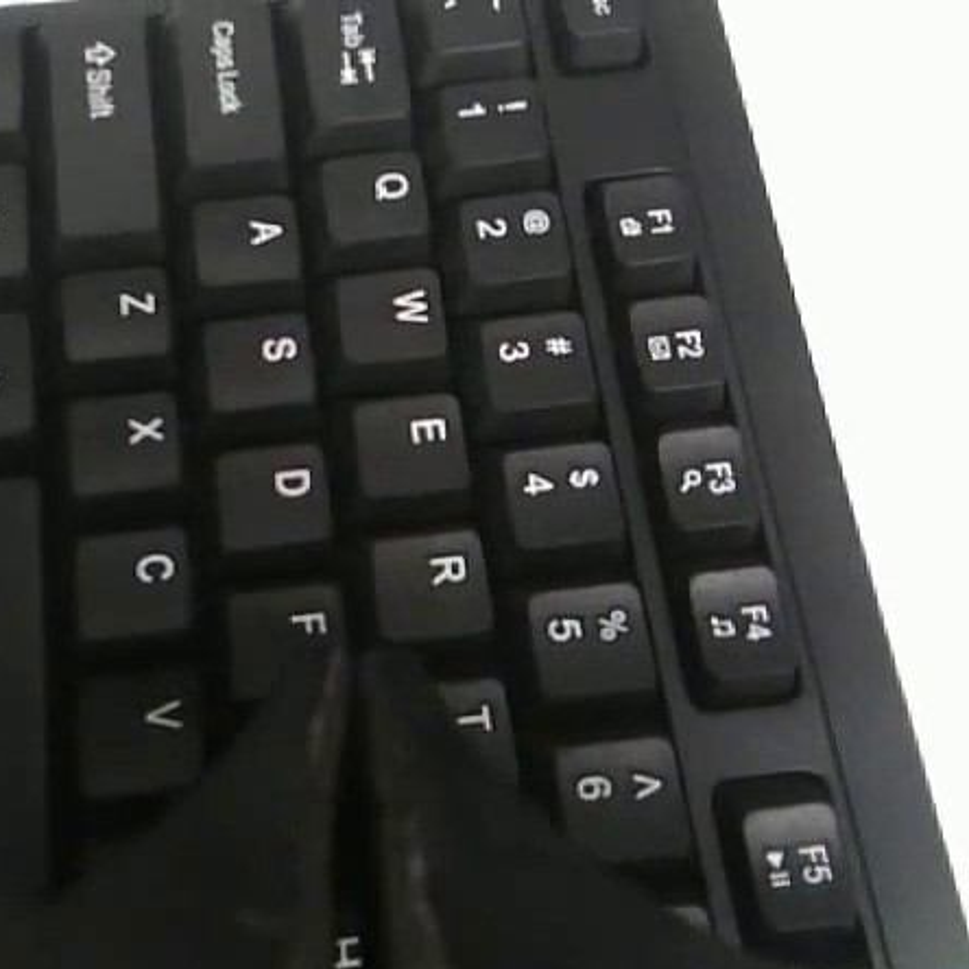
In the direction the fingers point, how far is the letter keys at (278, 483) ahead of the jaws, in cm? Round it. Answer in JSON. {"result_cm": 3}
